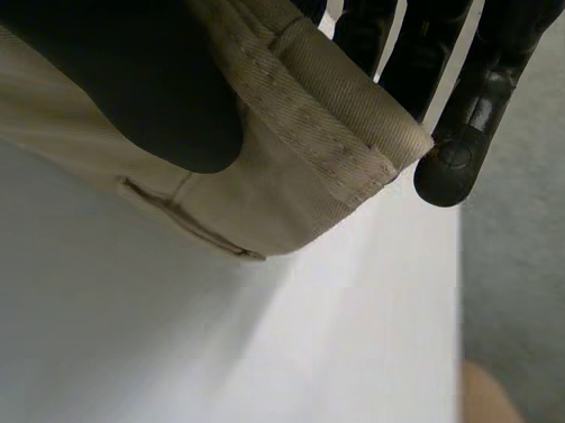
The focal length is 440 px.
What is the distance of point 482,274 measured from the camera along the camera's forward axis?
77.6 centimetres

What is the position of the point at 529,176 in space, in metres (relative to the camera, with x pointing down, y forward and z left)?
(-0.054, 0.664, -0.385)

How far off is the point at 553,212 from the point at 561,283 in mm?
140

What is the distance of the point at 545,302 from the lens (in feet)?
2.484

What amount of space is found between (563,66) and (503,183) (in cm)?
19.2

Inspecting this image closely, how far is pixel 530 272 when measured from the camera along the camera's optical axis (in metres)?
0.743

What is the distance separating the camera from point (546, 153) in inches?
25.17

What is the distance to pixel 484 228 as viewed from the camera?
73.3cm

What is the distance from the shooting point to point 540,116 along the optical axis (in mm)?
618

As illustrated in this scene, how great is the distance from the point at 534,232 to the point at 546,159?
13.0 centimetres

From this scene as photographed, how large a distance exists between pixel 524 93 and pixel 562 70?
56 mm

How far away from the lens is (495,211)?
71.1 centimetres

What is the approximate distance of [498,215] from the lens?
0.714 meters

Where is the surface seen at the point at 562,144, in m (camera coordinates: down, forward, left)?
(-0.100, 0.625, -0.414)
